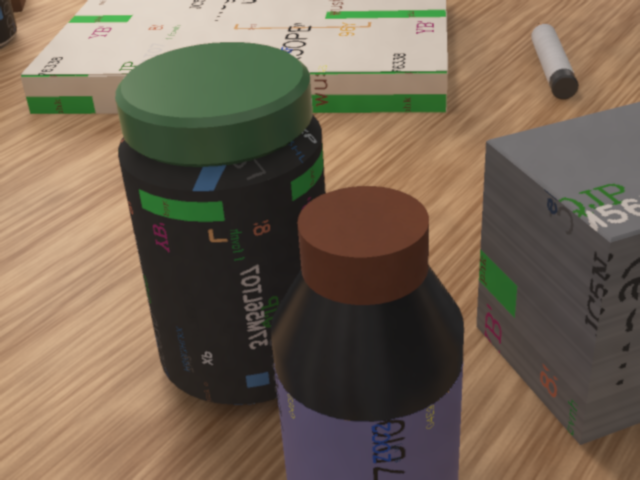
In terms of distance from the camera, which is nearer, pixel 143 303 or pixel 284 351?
pixel 284 351

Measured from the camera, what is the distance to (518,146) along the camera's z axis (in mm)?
278

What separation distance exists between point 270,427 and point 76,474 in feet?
0.202

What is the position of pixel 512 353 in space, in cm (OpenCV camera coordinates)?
(6.5, 3.8, 30.4)

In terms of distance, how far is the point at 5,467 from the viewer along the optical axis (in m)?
0.284

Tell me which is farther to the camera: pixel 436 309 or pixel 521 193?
pixel 521 193

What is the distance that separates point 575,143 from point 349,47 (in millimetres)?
234

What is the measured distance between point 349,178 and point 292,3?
0.179 meters

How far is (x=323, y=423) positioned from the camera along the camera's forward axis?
0.214m

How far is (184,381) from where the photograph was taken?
0.968ft

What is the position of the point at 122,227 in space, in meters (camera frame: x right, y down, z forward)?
(-0.086, -0.005, 0.396)

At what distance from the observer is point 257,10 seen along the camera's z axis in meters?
0.546

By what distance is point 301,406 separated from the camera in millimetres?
217

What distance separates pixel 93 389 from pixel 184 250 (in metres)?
0.080

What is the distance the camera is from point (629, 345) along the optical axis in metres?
0.261

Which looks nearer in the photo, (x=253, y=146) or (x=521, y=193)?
(x=253, y=146)

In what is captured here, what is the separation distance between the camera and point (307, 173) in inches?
10.29

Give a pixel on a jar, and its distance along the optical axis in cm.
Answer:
(218, 205), 25.0 cm

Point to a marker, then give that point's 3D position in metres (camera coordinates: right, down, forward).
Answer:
(554, 62), at (0.125, -0.094, 0.482)
